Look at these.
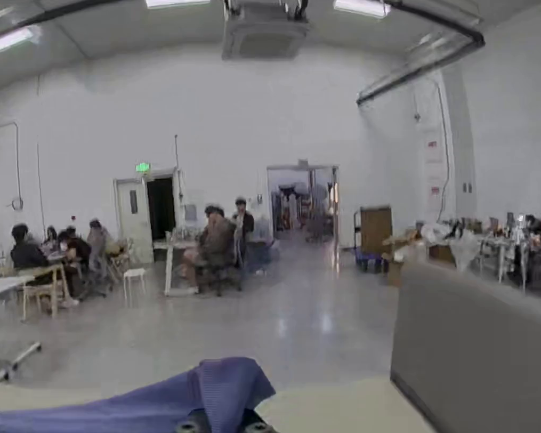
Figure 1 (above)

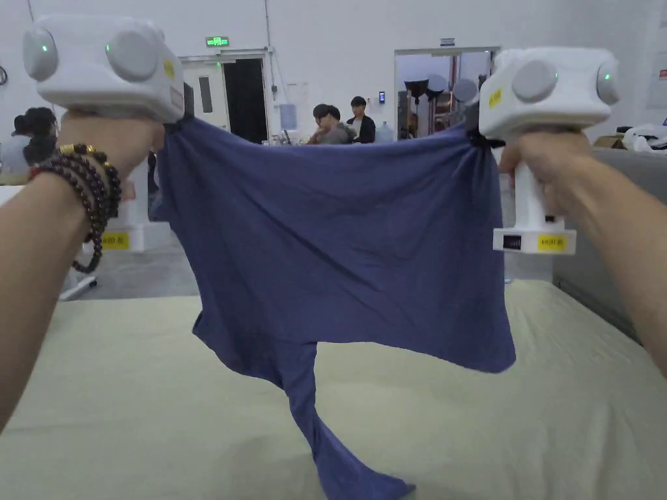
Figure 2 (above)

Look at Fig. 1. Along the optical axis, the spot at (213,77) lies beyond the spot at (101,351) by 4.44 m.
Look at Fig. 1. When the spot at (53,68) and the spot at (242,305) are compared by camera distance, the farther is the spot at (53,68).
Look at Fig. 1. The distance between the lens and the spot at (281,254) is 6.75 m.
